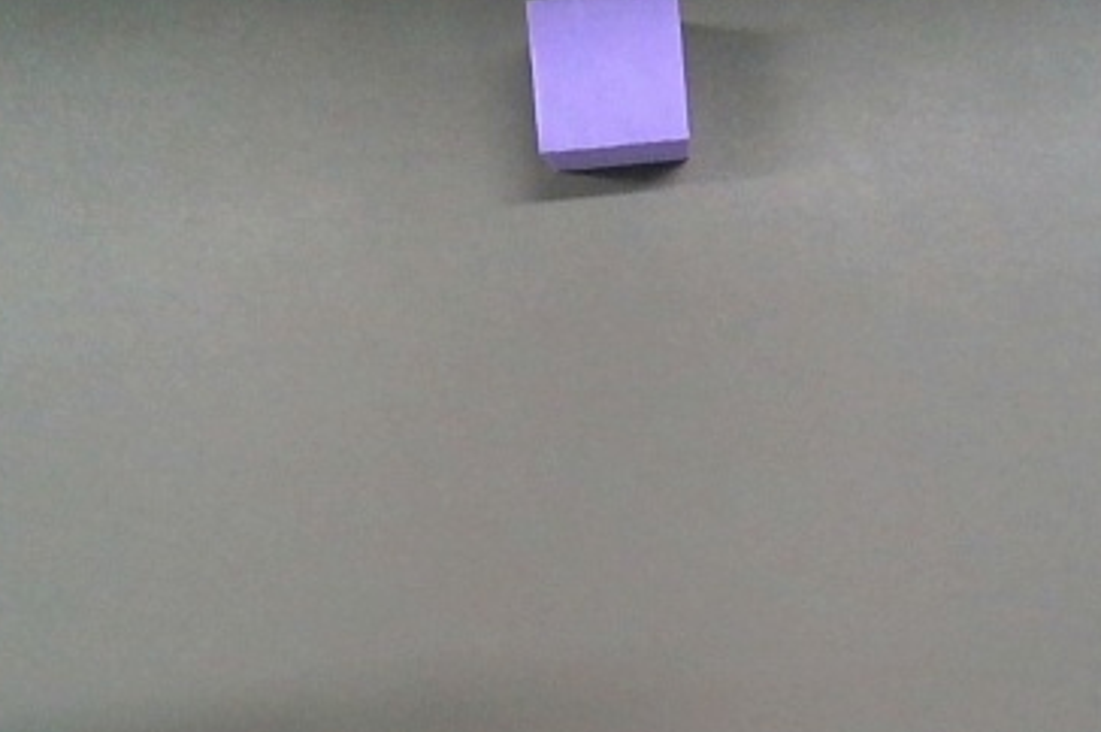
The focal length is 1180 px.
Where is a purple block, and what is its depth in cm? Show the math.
Location: (609, 49)
Opposite edges: (533, 86), (683, 72)
Size in pixels = √((683 − 533)² + (86 − 72)²) = 151 px
Real size ≈ 6.1 cm
Depth = focal length × real size ÷ size in pixels = 1180 × 6.1 ÷ 151 = 47.7 cm
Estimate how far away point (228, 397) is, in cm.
55.7
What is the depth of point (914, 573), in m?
0.557
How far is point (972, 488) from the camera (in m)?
0.549
